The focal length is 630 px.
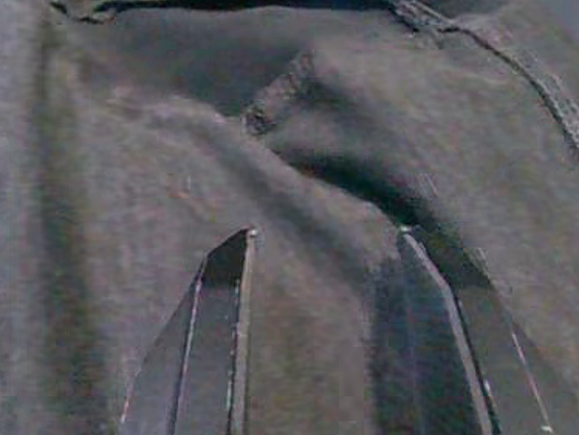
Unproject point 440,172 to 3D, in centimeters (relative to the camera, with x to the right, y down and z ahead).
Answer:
(2.9, -0.9, 12.3)

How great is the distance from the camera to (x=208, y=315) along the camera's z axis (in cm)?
8.5

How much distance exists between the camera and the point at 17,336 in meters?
0.096

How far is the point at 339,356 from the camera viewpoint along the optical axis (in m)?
0.110

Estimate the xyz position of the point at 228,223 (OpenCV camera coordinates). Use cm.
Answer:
(-1.2, 0.1, 12.3)

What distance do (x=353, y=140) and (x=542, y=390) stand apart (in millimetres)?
68

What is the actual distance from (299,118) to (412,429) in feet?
0.227

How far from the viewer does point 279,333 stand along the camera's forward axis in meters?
0.107

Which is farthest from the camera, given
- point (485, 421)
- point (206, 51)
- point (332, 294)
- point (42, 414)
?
point (206, 51)

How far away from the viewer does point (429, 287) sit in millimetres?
97

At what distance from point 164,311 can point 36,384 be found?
0.023 metres

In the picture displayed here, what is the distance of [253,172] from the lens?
131mm

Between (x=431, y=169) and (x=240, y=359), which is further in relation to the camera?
(x=431, y=169)

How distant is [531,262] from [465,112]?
0.034m

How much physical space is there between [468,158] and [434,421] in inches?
2.28

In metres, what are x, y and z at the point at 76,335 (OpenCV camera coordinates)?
(-0.035, 0.019, 0.102)

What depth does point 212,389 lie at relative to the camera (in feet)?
0.242

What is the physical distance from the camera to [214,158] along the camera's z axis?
133 mm

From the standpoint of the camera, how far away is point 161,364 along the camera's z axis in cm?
7.7

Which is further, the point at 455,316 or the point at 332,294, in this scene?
the point at 332,294

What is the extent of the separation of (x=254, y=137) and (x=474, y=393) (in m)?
0.083

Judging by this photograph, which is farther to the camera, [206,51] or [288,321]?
[206,51]

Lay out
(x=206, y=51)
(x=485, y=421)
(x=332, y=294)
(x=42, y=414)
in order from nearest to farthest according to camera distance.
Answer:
1. (x=485, y=421)
2. (x=42, y=414)
3. (x=332, y=294)
4. (x=206, y=51)
